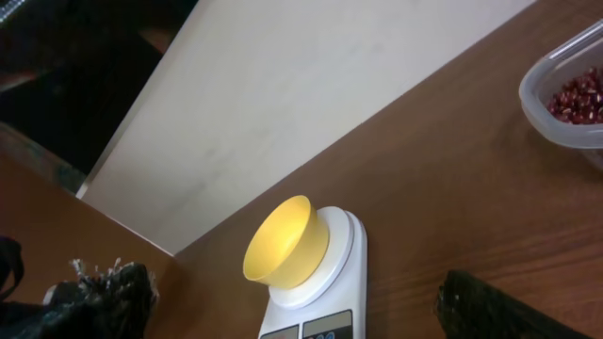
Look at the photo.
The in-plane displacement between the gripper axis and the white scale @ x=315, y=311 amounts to 2 cm right and 20 cm down.
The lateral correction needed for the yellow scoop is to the left.
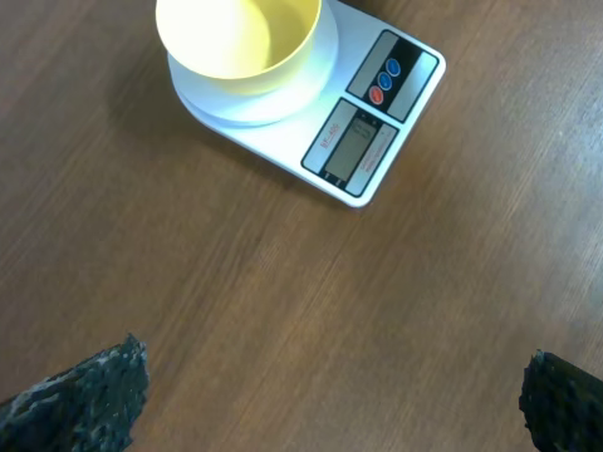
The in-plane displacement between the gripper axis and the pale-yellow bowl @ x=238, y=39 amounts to 8 cm left and 6 cm up.
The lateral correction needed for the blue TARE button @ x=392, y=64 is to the right.
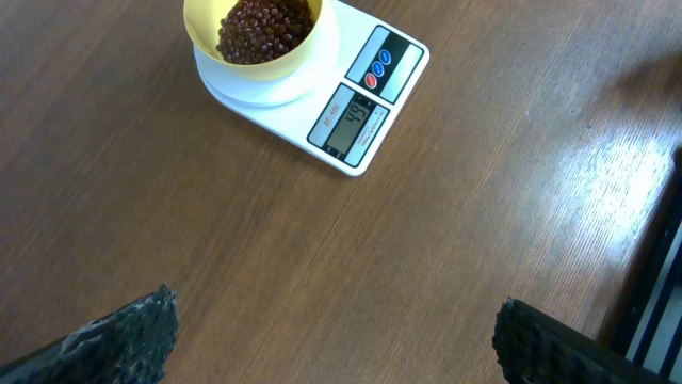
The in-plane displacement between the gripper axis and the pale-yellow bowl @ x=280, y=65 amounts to 5 cm left and 4 cm up.
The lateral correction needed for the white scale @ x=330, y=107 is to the left.
